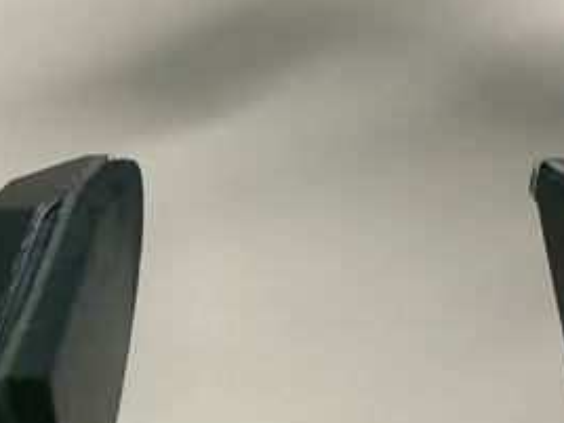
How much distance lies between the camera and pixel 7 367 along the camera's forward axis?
0.06 meters

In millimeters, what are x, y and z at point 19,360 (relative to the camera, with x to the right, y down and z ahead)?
(-19, 10, 59)

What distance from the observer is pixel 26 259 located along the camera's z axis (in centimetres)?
6.5

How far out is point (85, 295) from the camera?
6.8 centimetres

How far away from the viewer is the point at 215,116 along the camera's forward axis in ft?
0.69

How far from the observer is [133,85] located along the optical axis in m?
0.20

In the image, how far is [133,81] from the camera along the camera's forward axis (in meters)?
0.20

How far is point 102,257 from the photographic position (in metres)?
0.07

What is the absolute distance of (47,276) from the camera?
6.5 centimetres

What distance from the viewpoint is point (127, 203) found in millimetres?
90
